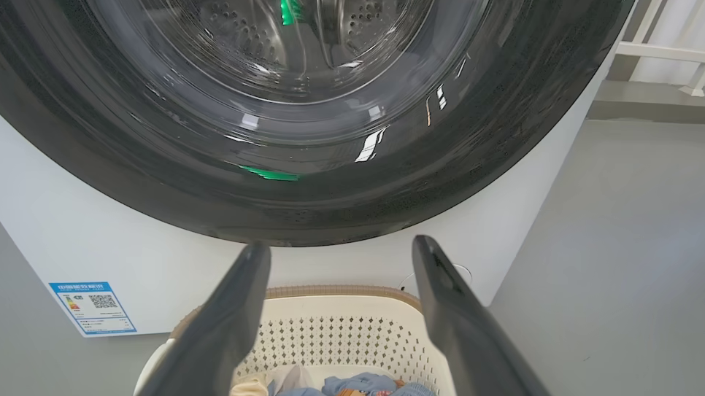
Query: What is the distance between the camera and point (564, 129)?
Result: ~35.6 centimeters.
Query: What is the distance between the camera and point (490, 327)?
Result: ~7.7 centimeters.
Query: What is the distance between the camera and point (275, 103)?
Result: ~33.3 centimeters.
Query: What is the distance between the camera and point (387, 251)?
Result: ~43.5 centimeters.
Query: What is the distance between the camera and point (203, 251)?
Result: ~39.0 centimeters.
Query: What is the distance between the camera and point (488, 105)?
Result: ~28.9 centimeters.
